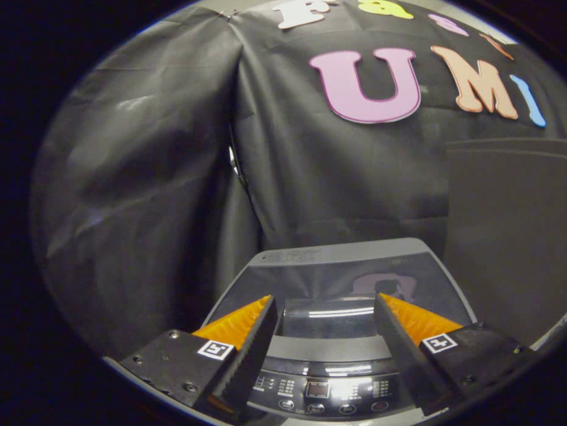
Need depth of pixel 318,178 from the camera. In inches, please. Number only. 18.3
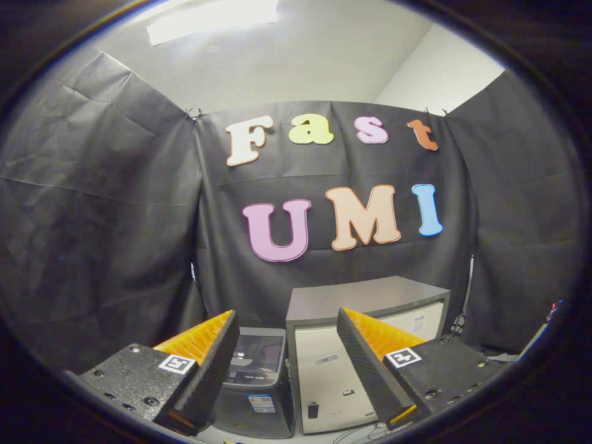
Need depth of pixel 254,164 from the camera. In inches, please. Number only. 34.3
